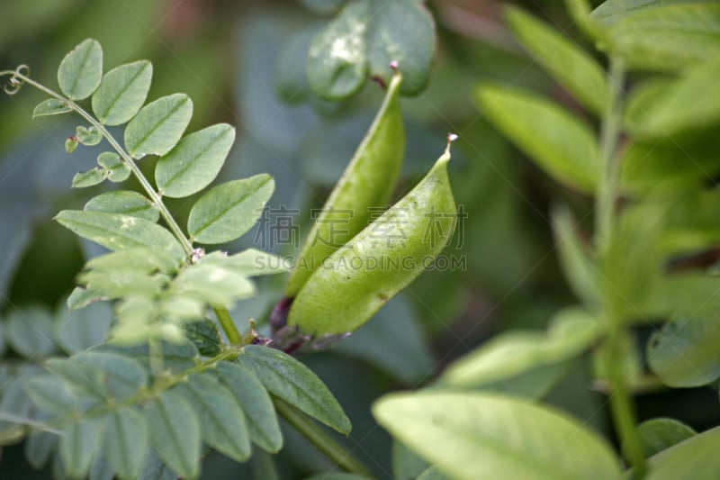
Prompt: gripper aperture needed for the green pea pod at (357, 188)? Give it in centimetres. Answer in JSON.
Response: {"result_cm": 0.7}

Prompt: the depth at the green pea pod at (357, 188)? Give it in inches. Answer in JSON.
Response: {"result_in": 5.5}

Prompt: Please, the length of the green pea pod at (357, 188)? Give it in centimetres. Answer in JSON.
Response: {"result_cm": 3.1}

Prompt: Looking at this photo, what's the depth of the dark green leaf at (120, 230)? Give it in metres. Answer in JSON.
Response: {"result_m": 0.122}

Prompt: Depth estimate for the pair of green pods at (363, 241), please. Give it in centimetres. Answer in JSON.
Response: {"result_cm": 12.9}

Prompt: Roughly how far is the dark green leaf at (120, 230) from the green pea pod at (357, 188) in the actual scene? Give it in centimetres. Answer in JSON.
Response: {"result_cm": 3.2}

